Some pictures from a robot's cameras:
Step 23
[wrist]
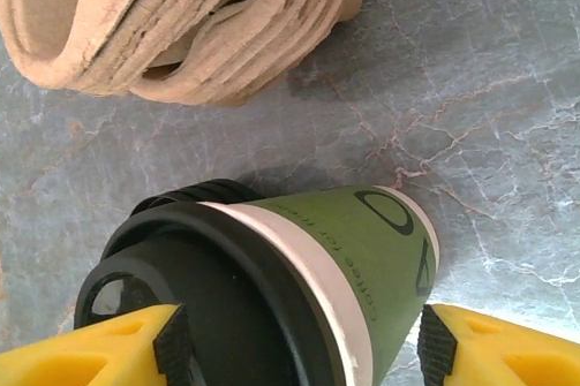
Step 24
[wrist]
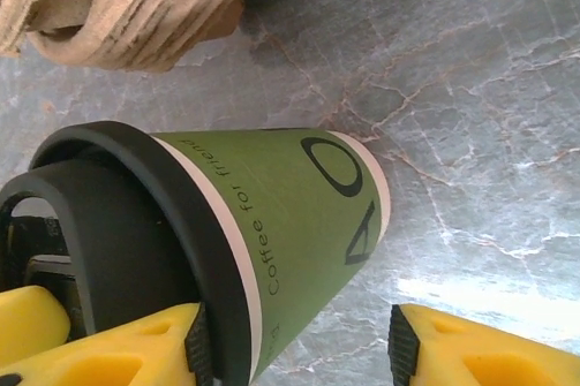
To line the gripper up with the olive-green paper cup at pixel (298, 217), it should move 1 millimeter to the left and 5 millimeters up.
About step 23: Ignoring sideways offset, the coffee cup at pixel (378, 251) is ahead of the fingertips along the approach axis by 54 millimeters.
